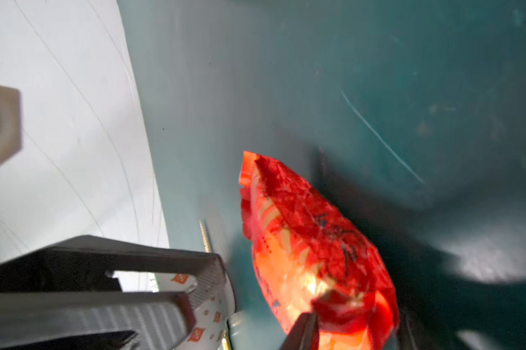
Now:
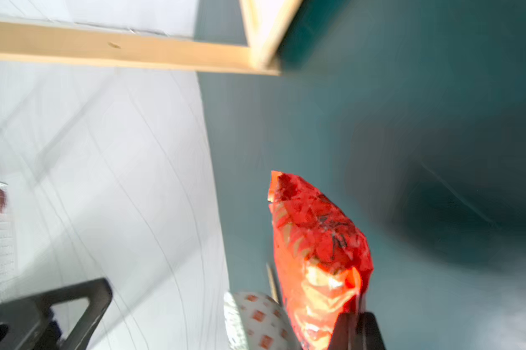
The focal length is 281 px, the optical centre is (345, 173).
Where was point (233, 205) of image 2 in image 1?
[164, 152]
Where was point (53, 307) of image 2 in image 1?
moved
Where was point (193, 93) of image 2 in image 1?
[112, 14]
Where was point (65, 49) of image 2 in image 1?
out of view
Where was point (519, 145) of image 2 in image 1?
[464, 87]
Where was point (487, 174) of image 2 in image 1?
[424, 124]
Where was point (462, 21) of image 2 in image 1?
out of view
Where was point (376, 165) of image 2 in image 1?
[304, 109]
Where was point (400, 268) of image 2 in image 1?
hidden
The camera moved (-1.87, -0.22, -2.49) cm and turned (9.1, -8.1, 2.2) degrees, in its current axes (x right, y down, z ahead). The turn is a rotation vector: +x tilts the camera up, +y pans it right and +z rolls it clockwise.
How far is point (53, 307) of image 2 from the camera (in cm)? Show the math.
In image 1: it moved, so can't triangulate
Estimated depth ≈ 18.1 cm
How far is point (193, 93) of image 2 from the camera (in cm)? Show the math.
In image 1: (112, 14)
Lens distortion: small, but non-square pixels can throw off triangulation
Estimated depth ≈ 67.5 cm
